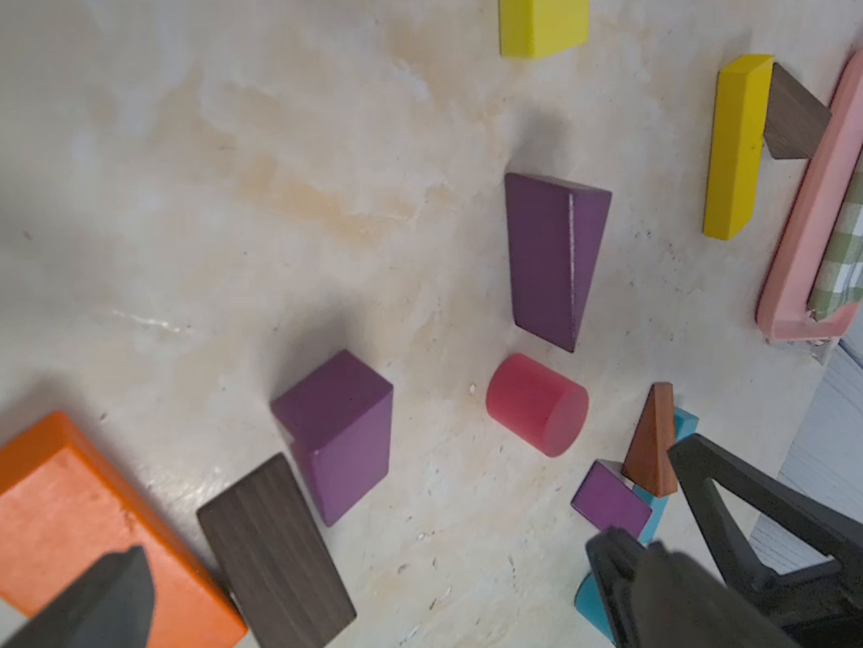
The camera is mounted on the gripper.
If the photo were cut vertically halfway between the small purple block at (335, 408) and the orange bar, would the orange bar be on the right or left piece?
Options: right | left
left
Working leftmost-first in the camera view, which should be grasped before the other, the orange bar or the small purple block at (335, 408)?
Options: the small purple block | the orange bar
the orange bar
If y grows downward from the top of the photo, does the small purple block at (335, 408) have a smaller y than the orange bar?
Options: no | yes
yes
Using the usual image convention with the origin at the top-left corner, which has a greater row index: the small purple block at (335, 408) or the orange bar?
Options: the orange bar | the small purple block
the orange bar
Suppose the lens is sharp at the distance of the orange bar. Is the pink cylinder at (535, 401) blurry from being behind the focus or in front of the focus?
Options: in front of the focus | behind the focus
behind the focus
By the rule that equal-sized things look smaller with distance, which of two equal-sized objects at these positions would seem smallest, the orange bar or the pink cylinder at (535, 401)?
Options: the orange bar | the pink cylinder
the pink cylinder
